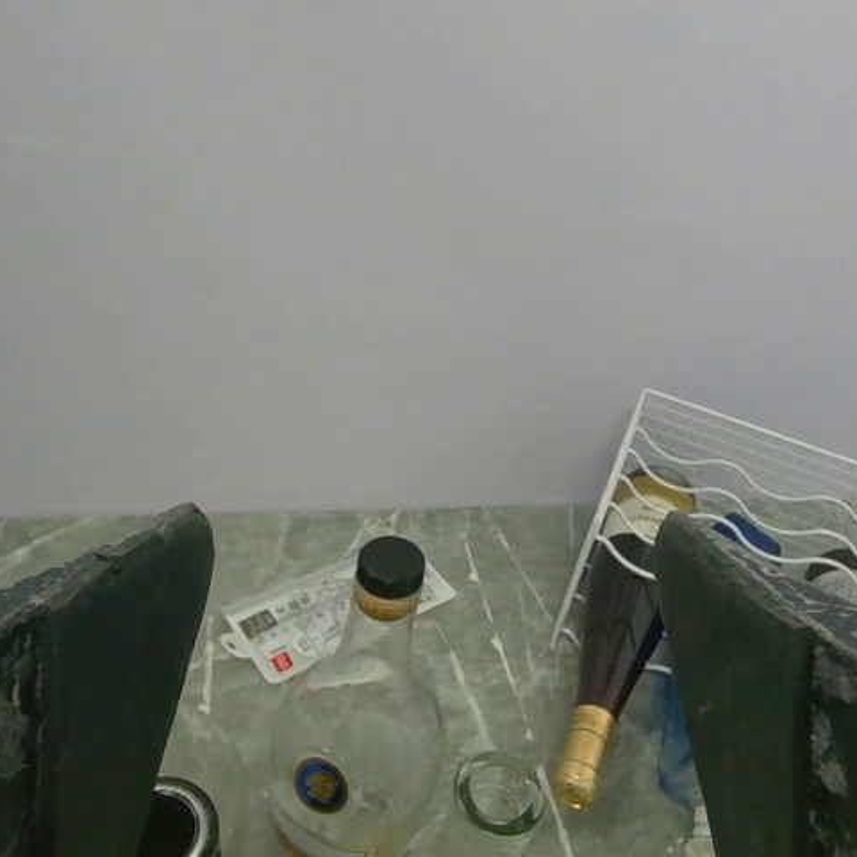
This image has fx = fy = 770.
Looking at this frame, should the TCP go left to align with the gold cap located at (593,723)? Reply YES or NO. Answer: NO
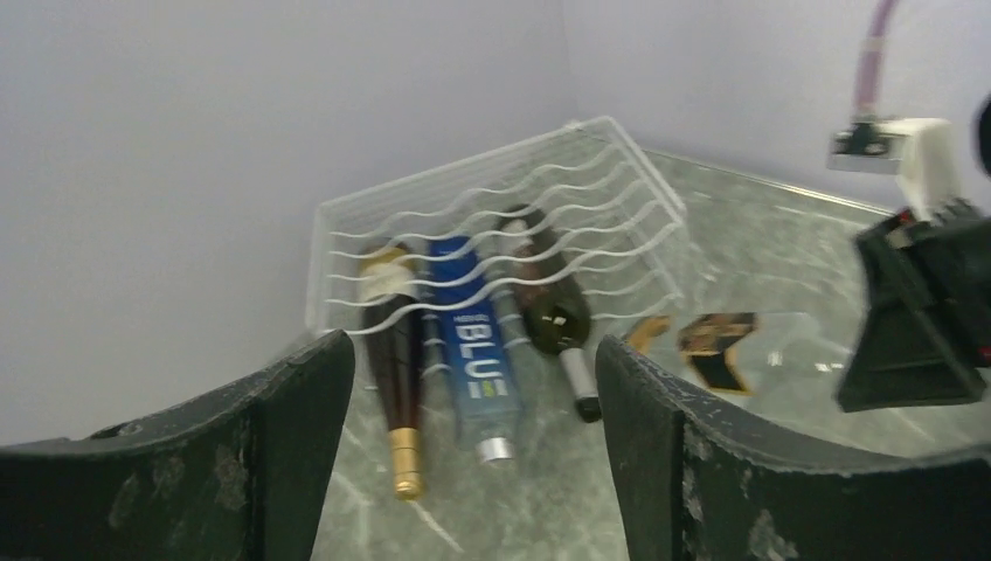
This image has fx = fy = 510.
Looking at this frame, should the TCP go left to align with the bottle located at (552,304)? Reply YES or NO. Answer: NO
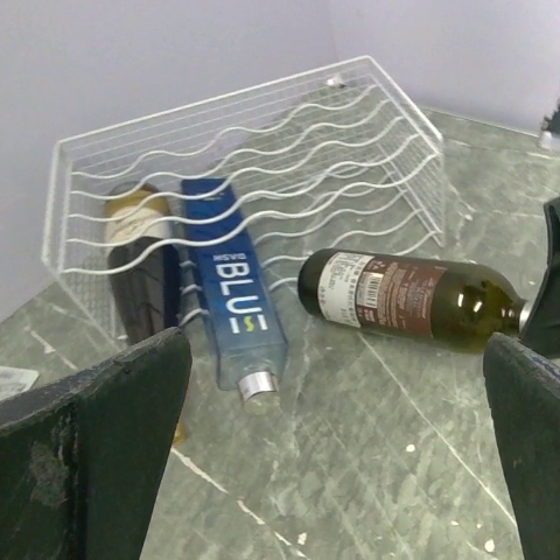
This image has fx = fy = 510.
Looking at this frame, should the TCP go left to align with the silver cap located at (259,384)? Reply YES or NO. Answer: YES
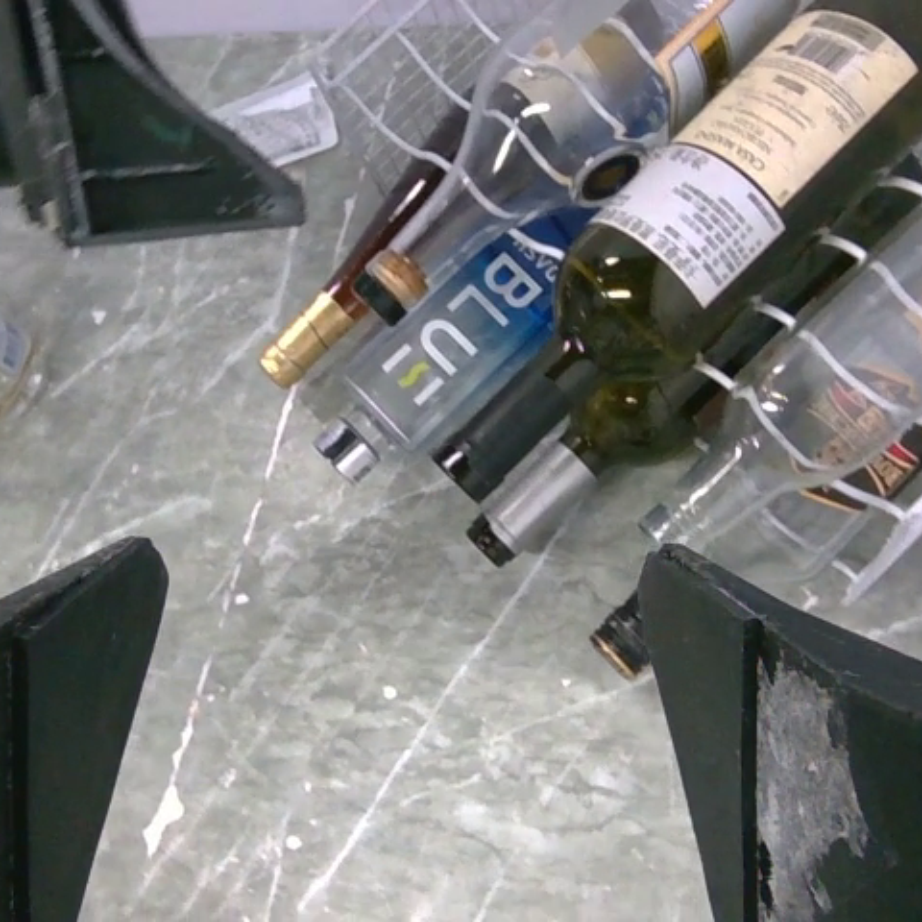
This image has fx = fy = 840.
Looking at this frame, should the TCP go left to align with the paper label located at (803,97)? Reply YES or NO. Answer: NO
